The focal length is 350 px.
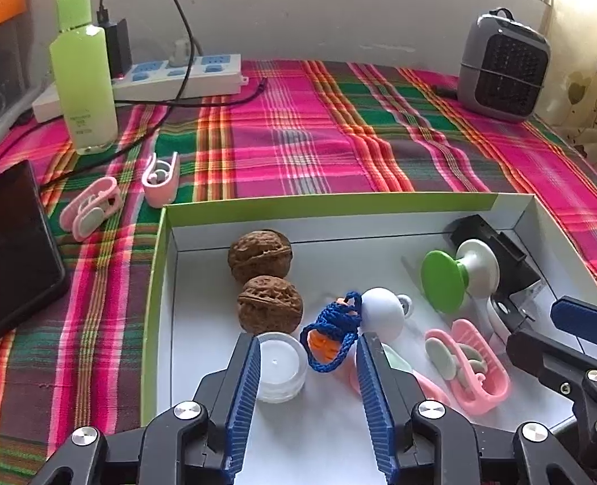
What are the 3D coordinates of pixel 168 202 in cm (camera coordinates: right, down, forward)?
(-8.6, -2.7, 22.0)

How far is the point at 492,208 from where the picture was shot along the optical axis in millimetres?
209

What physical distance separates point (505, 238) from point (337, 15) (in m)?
0.463

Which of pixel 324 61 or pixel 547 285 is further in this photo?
pixel 324 61

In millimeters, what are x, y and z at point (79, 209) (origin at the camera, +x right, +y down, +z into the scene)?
(-143, -22, 196)

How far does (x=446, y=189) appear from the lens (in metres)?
0.258

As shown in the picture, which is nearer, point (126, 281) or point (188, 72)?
point (126, 281)

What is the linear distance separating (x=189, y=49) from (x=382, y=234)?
31.6cm

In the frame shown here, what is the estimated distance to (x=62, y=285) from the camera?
16.7 cm

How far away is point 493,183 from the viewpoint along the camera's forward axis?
0.272 metres

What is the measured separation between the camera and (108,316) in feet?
0.538

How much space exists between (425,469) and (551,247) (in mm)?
199

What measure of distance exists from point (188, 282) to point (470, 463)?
159 mm

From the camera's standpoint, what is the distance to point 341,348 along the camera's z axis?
0.456ft

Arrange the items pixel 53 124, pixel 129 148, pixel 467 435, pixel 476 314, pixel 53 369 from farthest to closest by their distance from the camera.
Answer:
pixel 53 124, pixel 129 148, pixel 476 314, pixel 53 369, pixel 467 435

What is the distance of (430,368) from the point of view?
155 millimetres

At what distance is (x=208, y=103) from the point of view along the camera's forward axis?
331 mm

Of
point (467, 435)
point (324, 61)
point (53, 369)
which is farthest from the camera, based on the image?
point (324, 61)

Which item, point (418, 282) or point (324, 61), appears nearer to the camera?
point (418, 282)

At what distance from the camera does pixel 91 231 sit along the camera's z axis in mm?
197

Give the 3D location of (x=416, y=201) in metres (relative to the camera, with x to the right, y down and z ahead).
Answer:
(0.069, -0.024, 0.195)

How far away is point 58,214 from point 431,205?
25.4 cm

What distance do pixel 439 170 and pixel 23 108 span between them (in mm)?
528
